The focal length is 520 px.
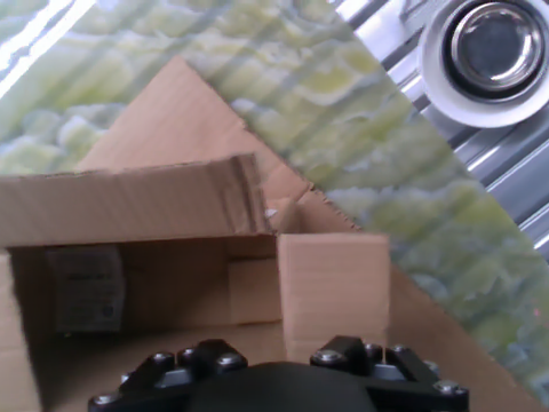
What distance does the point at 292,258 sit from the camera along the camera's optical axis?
0.269 meters

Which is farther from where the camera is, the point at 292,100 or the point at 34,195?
the point at 292,100

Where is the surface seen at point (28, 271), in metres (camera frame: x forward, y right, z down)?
(0.348, -0.163, 0.043)

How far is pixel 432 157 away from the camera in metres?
0.399

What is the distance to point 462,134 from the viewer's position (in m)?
0.396

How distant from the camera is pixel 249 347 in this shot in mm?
382

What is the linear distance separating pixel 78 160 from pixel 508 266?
359mm

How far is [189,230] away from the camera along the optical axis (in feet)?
0.871

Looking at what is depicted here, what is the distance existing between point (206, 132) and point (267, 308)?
148 mm

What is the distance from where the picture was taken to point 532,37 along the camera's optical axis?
14.33 inches

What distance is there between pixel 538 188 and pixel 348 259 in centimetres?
21.8

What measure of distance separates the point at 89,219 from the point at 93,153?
0.588 ft

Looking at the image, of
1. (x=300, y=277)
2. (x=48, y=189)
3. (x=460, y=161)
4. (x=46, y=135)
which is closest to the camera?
(x=48, y=189)

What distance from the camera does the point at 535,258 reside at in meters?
0.401

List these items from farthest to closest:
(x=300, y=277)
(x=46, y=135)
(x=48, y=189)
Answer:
1. (x=46, y=135)
2. (x=300, y=277)
3. (x=48, y=189)

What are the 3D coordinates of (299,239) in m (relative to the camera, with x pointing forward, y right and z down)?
(0.267, 0.013, 0.017)

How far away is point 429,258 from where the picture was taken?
410 millimetres

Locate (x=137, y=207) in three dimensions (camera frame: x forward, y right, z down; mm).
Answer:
(252, -66, 1)

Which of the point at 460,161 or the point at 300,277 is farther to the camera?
the point at 460,161

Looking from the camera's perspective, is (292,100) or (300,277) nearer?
(300,277)

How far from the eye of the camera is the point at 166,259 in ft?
1.384

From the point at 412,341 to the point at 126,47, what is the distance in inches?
12.98

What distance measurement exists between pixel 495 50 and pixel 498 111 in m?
0.044
